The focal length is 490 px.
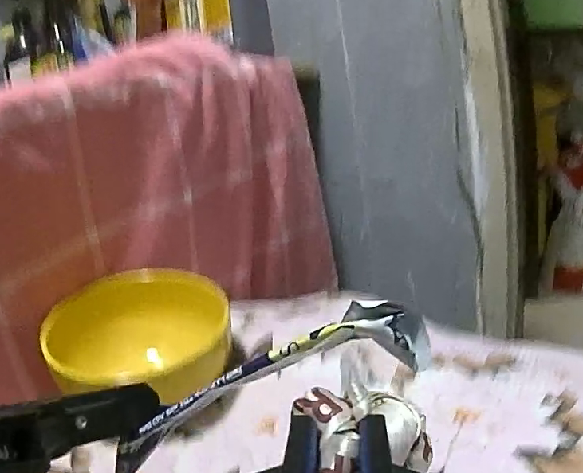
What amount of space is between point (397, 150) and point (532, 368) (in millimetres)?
441

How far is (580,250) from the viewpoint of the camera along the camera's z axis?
4.402 feet

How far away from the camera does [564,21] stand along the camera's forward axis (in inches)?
54.51

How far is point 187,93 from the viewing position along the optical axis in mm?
434

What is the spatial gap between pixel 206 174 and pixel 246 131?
2.93 inches

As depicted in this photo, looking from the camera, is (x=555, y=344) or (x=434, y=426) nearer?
(x=434, y=426)

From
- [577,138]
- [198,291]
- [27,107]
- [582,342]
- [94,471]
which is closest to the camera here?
[94,471]

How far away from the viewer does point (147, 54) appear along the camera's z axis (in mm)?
419

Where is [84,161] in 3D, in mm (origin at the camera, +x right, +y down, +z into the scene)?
(-159, -62, 352)

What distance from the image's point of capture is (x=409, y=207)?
67.6 cm

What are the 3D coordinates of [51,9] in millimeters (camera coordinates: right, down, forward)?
(-377, -367, 644)

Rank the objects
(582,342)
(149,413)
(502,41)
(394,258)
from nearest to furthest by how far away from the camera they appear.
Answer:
1. (149,413)
2. (502,41)
3. (394,258)
4. (582,342)

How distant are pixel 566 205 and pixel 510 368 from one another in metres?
1.306

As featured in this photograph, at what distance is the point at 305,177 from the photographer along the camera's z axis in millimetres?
606

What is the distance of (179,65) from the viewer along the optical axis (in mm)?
434

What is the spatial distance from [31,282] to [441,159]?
0.518 m

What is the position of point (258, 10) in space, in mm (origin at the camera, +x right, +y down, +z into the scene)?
(-46, -283, 566)

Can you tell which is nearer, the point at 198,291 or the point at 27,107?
the point at 27,107

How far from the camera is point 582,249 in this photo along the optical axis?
1341 millimetres

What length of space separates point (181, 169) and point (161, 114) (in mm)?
54

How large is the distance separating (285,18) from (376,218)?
1.069 ft

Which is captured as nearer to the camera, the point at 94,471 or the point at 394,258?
the point at 94,471

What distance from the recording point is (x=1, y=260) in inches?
11.62
